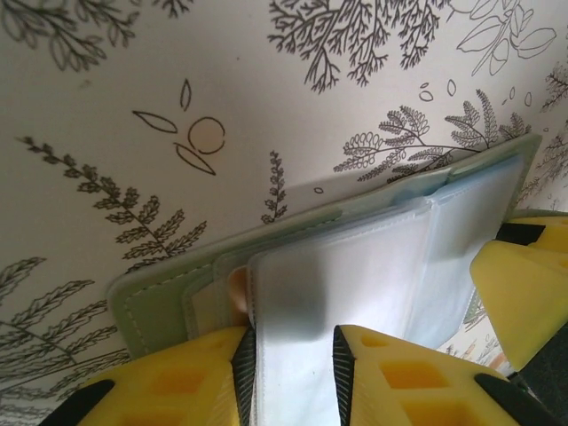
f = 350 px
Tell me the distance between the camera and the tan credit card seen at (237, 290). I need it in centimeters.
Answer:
About 8.6 cm
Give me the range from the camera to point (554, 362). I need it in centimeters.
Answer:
About 9.9 cm
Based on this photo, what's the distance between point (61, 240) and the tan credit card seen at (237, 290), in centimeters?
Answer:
About 4.0 cm
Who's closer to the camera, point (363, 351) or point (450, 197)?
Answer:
Point (363, 351)
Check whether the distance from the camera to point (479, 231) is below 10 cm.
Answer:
No
